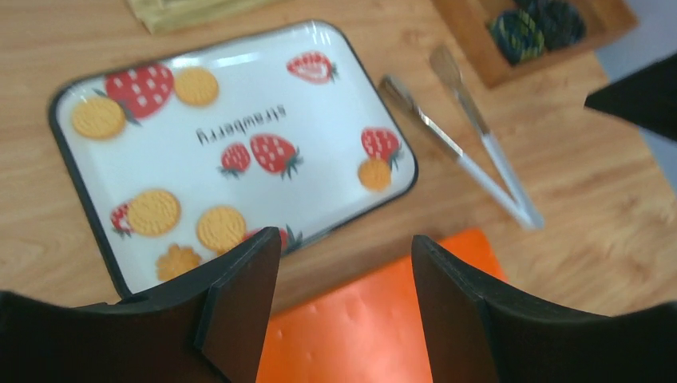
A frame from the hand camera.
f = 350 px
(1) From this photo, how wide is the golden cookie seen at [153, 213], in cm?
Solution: 5.0 cm, roughly.
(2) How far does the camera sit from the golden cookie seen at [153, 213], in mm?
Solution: That's 348 mm.
